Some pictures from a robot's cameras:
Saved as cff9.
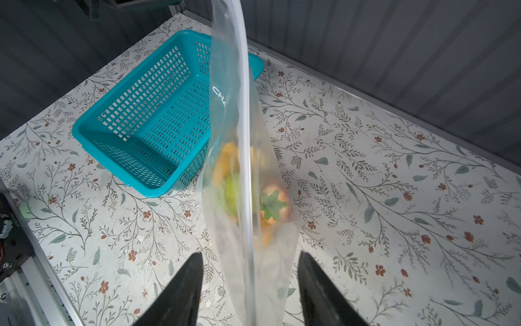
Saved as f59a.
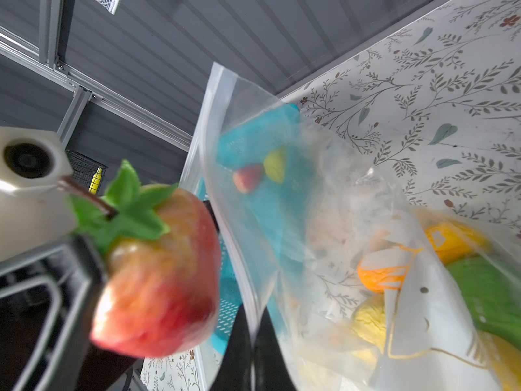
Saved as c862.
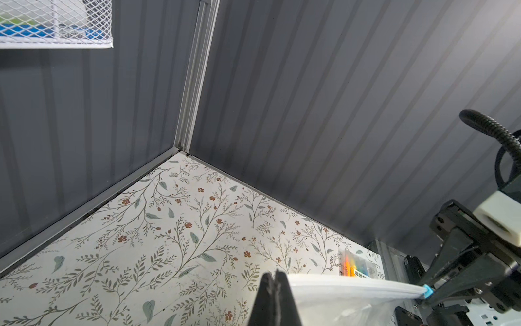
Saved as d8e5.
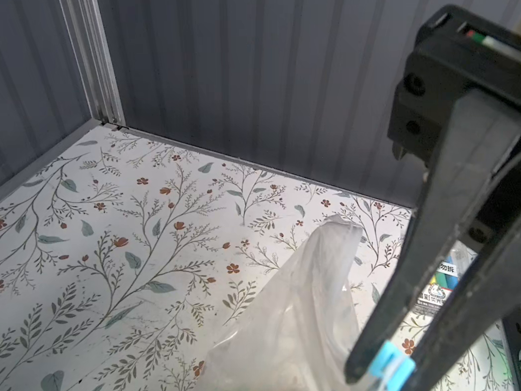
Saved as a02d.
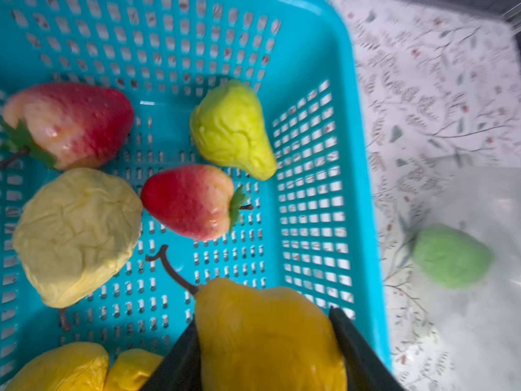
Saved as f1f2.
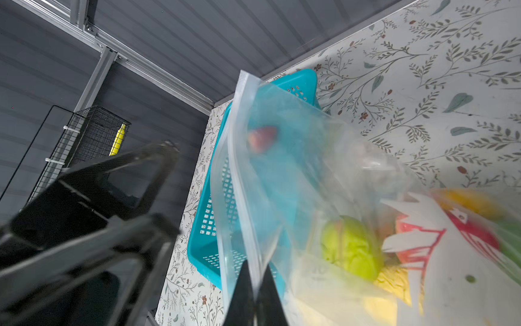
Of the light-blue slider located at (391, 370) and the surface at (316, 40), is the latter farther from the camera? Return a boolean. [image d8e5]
True
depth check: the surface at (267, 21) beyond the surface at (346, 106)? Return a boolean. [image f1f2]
True
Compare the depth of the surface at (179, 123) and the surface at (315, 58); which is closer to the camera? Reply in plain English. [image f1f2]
The surface at (315, 58).
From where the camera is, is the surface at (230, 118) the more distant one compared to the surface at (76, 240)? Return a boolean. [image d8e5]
True
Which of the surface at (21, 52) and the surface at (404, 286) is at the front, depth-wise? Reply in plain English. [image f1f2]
The surface at (404, 286) is nearer the lens.
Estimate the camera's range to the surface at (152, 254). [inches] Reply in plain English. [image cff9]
The depth is 14.0 inches.
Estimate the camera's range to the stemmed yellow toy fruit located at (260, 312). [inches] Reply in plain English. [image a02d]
Roughly 3.0 inches from the viewpoint.
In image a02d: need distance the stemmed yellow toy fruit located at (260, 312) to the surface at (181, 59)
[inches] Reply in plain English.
The distance is about 7.1 inches.
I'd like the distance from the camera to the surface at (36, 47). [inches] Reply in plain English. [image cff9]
19.9 inches or so.
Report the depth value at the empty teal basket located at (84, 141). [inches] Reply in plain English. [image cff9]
I'd say 13.7 inches.
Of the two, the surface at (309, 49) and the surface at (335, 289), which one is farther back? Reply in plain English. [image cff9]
The surface at (309, 49), by depth.
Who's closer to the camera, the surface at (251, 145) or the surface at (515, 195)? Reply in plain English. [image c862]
The surface at (515, 195) is the nearer one.
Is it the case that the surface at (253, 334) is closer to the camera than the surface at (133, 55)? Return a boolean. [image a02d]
True
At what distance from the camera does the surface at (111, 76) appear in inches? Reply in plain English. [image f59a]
Around 24.3 inches.
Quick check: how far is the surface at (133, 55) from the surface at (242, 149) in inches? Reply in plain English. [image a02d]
Approximately 4.0 inches.
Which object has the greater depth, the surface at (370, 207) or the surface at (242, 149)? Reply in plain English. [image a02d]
The surface at (242, 149) is more distant.
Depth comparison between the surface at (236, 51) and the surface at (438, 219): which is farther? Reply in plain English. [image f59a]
That's the surface at (236, 51).
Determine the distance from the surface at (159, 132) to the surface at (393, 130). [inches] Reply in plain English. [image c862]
My estimate is 25.6 inches.
